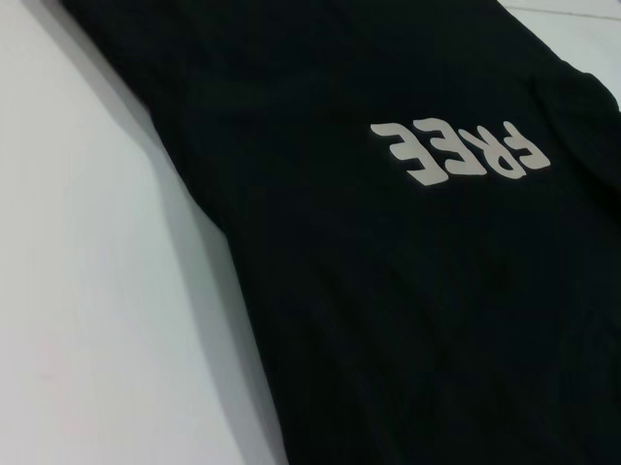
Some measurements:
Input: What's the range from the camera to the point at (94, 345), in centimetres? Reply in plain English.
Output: The point at (94, 345) appears at a camera distance of 20.6 cm.
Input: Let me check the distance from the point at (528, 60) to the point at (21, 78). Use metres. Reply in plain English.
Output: The point at (528, 60) and the point at (21, 78) sit about 0.445 m from each other.
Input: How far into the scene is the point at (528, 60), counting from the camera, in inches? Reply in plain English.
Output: The camera is separated from the point at (528, 60) by 21.8 in.
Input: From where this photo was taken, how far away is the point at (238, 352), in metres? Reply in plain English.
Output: The estimated depth of the point at (238, 352) from the camera is 0.228 m.
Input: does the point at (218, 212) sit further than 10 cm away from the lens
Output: yes
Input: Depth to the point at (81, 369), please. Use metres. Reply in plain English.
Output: The z-distance from the camera to the point at (81, 369) is 0.199 m.
